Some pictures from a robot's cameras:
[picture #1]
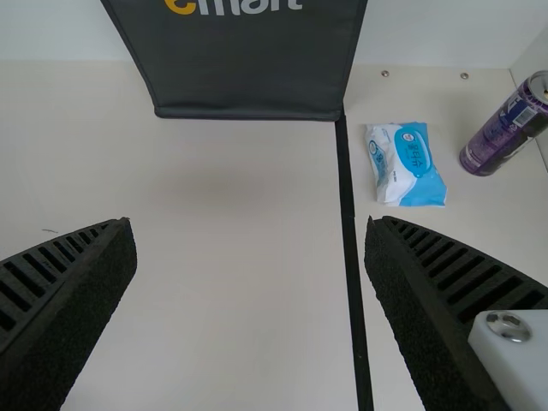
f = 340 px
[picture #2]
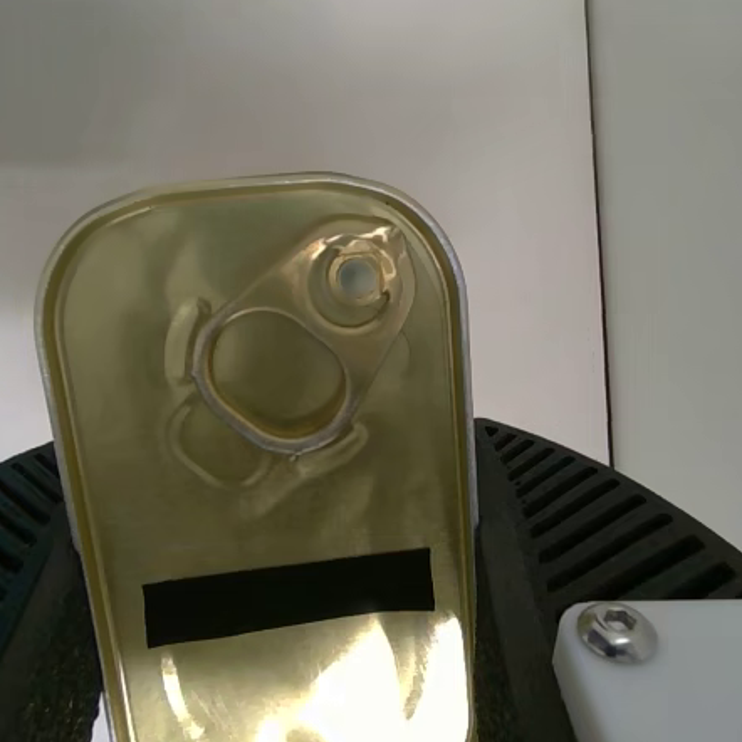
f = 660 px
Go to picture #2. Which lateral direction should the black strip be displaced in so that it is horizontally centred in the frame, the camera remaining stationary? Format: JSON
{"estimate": "right"}

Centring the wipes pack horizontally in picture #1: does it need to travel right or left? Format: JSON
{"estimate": "left"}

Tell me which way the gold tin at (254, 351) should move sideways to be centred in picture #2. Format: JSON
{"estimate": "right"}

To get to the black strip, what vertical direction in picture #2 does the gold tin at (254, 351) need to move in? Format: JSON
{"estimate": "down"}

